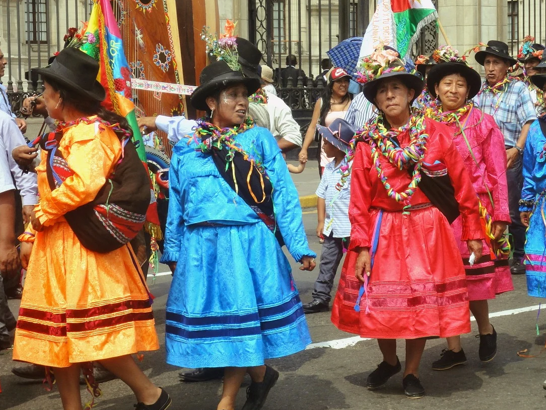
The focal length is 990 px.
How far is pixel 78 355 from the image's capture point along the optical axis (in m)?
4.52

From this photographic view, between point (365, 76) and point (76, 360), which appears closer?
point (76, 360)

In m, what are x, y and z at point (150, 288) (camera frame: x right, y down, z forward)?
(-1.08, 0.73, 8.75)

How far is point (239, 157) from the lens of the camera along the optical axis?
4999mm

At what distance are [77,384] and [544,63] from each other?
15.4 ft

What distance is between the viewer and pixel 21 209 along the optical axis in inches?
291

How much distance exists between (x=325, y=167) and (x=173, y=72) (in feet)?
5.72

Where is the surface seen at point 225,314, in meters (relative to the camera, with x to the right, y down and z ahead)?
(-0.23, 0.53, 4.80)

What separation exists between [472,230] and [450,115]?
3.66ft

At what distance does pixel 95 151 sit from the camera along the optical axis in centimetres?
463

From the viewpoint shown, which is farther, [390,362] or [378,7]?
[378,7]

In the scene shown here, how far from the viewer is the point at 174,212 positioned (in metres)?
5.08

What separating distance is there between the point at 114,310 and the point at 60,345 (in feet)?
0.95

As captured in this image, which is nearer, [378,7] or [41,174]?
[41,174]

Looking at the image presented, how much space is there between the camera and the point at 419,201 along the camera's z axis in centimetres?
535

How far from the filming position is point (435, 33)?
20.6 m

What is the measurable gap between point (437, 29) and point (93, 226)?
669 inches

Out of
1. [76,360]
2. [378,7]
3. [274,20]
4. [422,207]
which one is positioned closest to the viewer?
[76,360]

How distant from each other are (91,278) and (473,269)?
2.47m

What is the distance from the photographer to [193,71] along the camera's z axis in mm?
6770

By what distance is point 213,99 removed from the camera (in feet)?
16.8

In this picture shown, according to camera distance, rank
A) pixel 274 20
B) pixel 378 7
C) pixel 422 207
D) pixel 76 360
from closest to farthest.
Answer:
pixel 76 360 → pixel 422 207 → pixel 378 7 → pixel 274 20

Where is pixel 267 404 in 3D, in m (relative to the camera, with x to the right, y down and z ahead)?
(-0.03, 1.08, 5.35)
